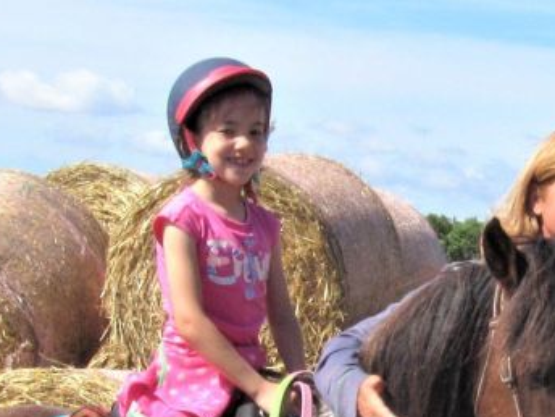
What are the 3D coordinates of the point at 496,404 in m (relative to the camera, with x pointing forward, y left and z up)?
(2.90, -0.44, -0.39)

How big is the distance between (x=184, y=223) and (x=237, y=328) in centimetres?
30

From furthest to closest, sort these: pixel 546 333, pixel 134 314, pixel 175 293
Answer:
pixel 134 314 > pixel 175 293 > pixel 546 333

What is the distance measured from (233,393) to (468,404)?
62 centimetres

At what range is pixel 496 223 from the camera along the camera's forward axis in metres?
2.84

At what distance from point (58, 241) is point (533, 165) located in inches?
183

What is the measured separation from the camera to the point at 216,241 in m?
3.35

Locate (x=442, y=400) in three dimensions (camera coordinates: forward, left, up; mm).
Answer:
(2947, -336, -389)

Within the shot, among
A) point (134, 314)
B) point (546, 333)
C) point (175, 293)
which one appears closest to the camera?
point (546, 333)

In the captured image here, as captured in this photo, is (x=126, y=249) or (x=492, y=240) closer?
(x=492, y=240)

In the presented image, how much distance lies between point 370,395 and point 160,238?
663mm

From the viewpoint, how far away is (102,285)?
7784mm

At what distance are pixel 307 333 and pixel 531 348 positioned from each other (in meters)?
4.53

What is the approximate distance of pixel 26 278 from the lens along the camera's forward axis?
24.1 ft

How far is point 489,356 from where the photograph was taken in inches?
115

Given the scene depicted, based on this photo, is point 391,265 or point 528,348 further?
point 391,265

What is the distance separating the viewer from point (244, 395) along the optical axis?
334 centimetres

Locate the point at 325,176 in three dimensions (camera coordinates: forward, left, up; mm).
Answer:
(7940, -262, 174)

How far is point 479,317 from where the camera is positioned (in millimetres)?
2966

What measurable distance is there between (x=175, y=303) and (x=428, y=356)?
64cm

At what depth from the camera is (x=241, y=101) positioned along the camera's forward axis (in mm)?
3337

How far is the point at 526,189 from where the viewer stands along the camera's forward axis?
3399 mm

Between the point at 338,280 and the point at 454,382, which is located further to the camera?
the point at 338,280
